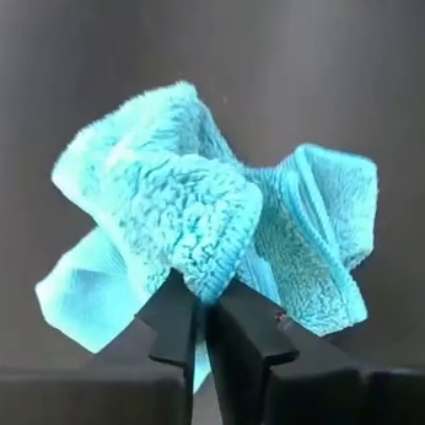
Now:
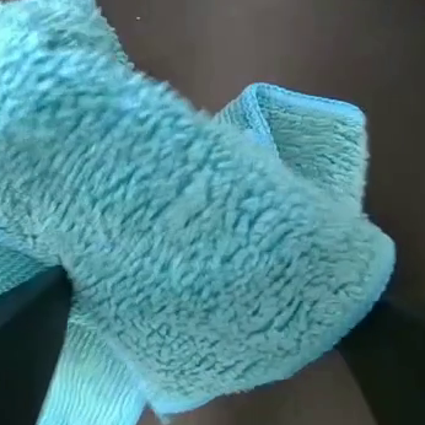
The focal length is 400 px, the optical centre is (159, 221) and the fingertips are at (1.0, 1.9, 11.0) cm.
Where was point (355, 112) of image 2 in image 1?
[370, 164]
